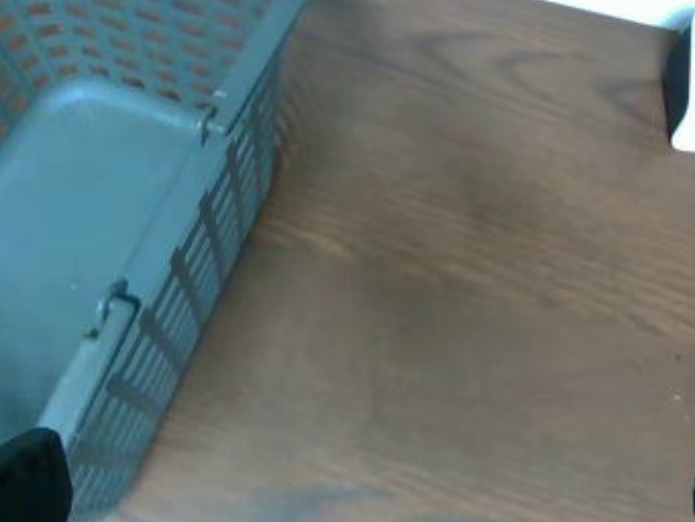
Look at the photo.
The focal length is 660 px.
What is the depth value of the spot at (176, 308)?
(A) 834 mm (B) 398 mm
(B) 398 mm

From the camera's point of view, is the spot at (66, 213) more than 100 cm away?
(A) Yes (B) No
(B) No

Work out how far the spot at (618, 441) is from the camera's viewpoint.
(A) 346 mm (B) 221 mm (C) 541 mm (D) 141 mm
(C) 541 mm

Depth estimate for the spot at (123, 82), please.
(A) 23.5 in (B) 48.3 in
(A) 23.5 in

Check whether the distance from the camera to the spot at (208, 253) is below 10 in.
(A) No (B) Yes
(A) No

